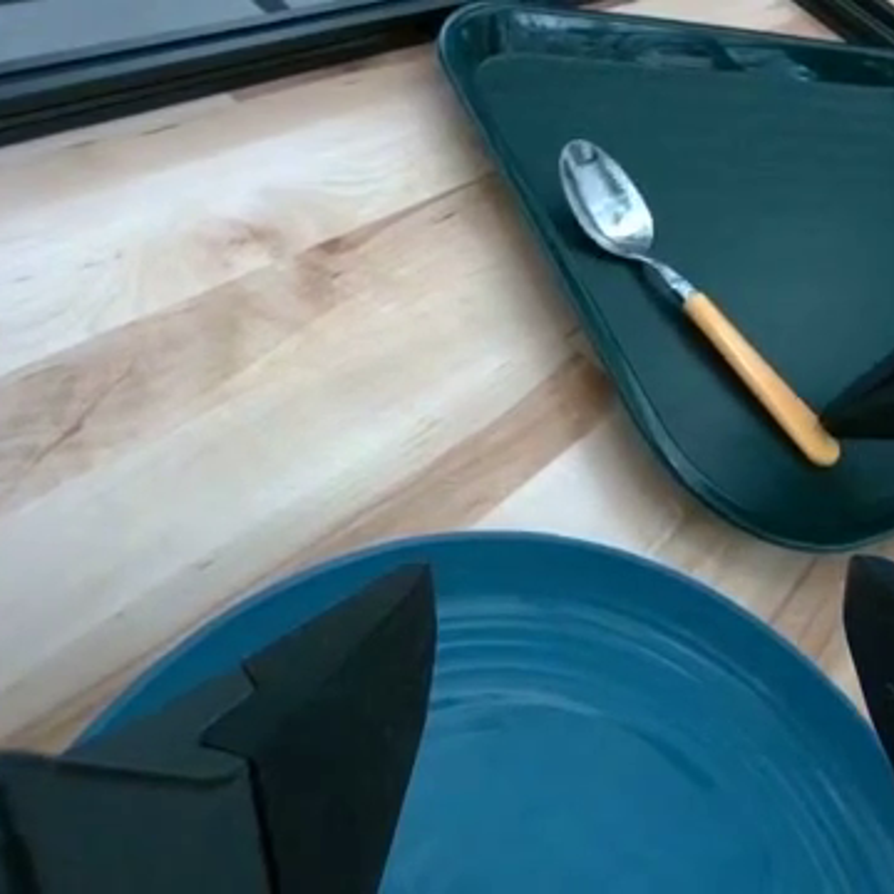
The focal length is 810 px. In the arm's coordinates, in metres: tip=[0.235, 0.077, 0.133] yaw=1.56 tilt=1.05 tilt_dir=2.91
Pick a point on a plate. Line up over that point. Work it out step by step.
Plate: at (609, 721)
Spot straight below the gripper: (407, 839)
Error right in the picture ≈ 0.058 m
Error up in the picture ≈ 0.038 m
Picture right, in the arm's axes = (cos(yaw), sin(yaw)) = (cos(1.56), sin(1.56)) = (0.011, 1.000)
Picture up, in the arm's axes = (-sin(yaw), cos(yaw)) = (-1.000, 0.011)
Move = error right × picture right + error up × picture up = 0.058 × (0.011, 1.000) + 0.038 × (-1.000, 0.011) = (-0.037, 0.058) m
Goal = tip + move = (0.235, 0.077) + (-0.037, 0.058) = (0.198, 0.135) m
Distance to move = √((-0.037)² + 0.058²) = 0.069 m
Already lined up (within 0.02 m)? 0.069 ≥ 0.02, so no
